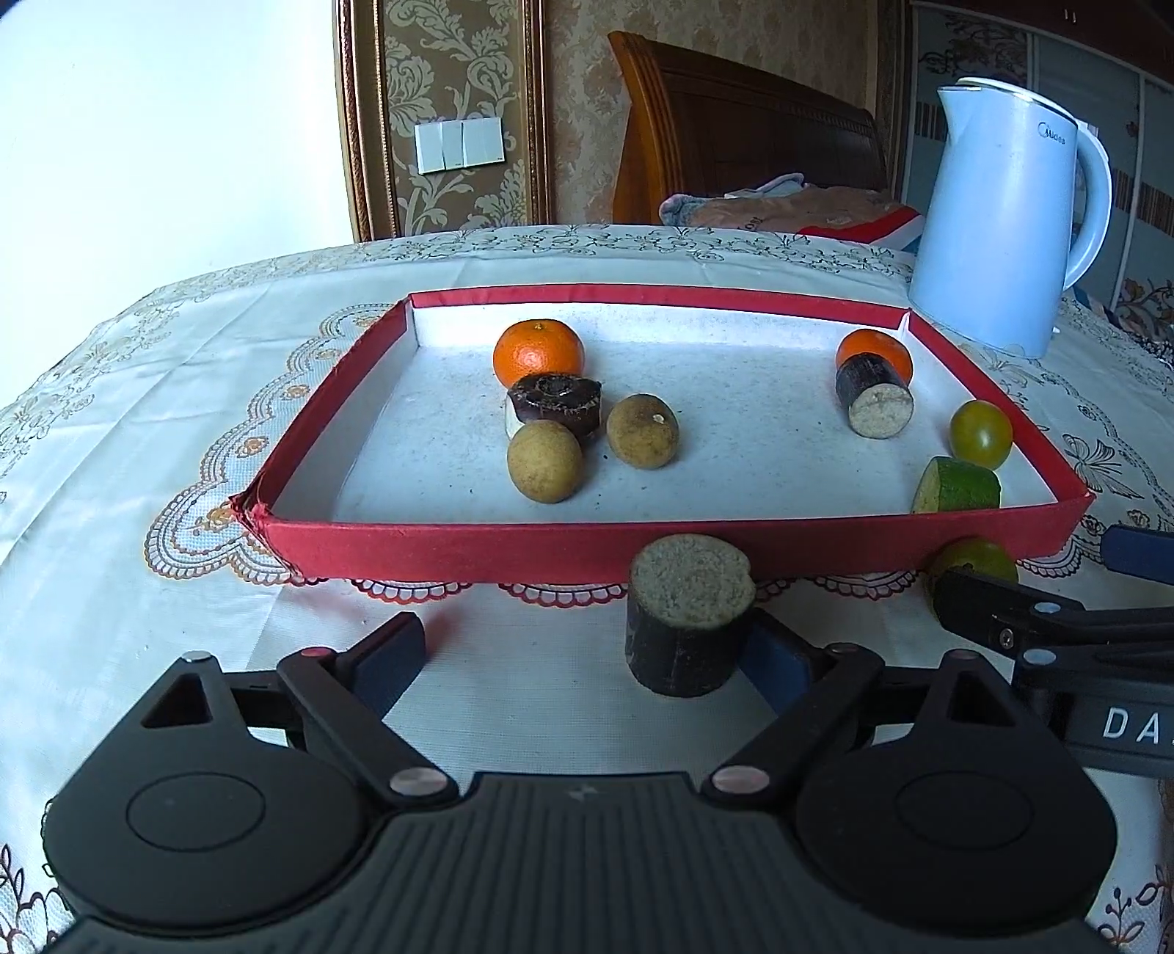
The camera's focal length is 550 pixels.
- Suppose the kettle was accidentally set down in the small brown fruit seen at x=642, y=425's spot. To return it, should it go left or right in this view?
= right
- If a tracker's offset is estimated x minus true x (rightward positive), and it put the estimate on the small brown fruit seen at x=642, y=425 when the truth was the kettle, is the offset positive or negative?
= negative
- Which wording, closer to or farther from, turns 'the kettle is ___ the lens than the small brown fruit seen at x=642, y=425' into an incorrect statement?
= closer to
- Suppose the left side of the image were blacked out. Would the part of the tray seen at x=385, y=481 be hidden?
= yes
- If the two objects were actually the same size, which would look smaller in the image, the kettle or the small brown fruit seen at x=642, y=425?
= the kettle
